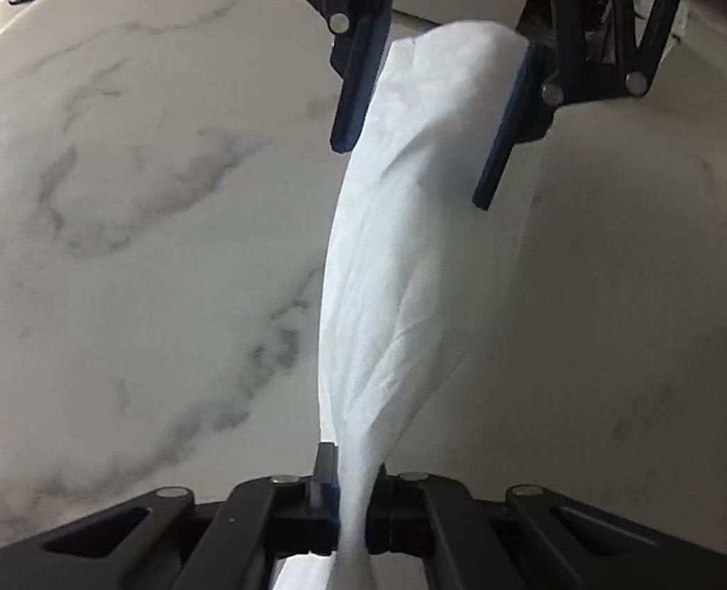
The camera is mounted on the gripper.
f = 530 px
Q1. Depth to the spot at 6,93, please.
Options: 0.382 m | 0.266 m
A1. 0.266 m

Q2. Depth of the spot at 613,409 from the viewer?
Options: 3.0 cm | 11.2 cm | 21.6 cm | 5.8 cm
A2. 21.6 cm

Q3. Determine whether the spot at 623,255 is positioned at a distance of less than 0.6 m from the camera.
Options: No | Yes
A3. Yes

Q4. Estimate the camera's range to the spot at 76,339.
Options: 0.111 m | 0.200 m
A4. 0.200 m

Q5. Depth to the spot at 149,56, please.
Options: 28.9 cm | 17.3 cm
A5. 28.9 cm

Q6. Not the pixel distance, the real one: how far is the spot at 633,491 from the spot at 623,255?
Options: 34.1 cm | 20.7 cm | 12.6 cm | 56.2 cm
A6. 12.6 cm

